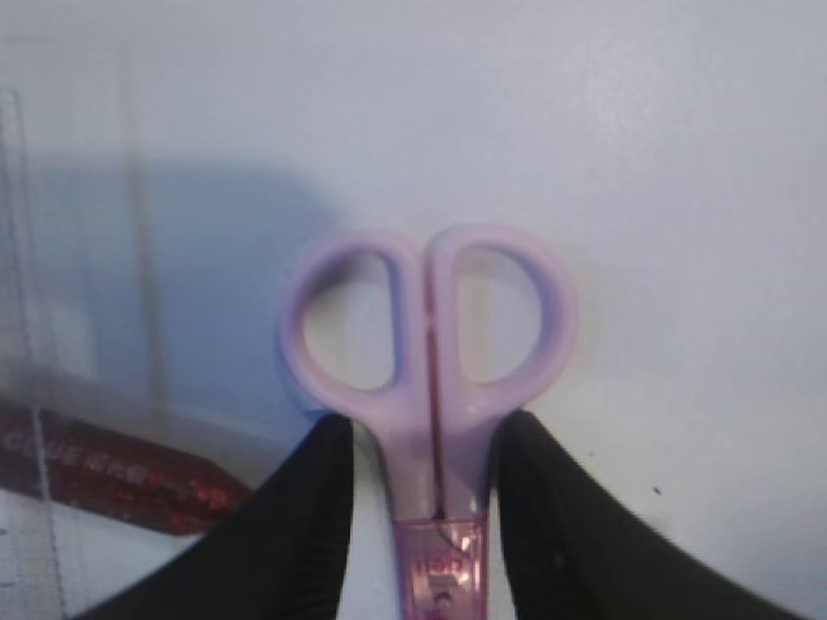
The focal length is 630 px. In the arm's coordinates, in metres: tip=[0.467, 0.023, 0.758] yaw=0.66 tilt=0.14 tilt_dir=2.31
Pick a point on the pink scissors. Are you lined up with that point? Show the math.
Pink scissors: pixel (427, 350)
Spot straight below the gripper: (425, 456)
Offset right in the picture ≈ 0.000 m
Offset up in the picture ≈ 0.023 m
Picture right, in the arm's axes = (cos(yaw), sin(yaw)) = (cos(0.66), sin(0.66)) = (0.790, 0.613)
Picture up, in the arm's axes = (-sin(yaw), cos(yaw)) = (-0.613, 0.790)
Move = offset right * picture right + offset up * picture up = 0.000 * (0.790, 0.613) + 0.023 * (-0.613, 0.790) = (-0.014, 0.018) m
Goal = tip + move = (0.467, 0.023) + (-0.014, 0.018) = (0.453, 0.041) m
Distance to move = sqrt((-0.014)^2 + 0.018^2) = 0.023 m
Lined up (within 0.02 m)? 0.023 >= 0.02, so no
